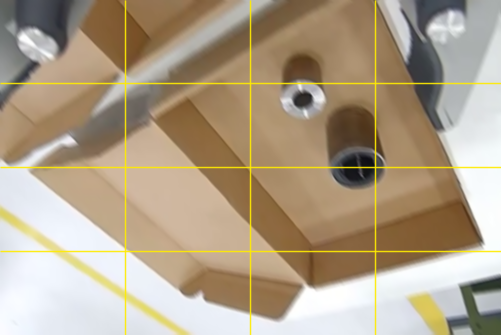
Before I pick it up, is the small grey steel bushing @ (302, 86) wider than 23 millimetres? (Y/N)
Y.
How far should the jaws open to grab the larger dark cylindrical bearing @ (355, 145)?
47 millimetres.
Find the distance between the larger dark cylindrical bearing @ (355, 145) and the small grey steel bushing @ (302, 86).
73 millimetres.
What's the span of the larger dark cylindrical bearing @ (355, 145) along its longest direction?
81 millimetres.
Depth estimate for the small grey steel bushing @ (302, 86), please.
319 millimetres.
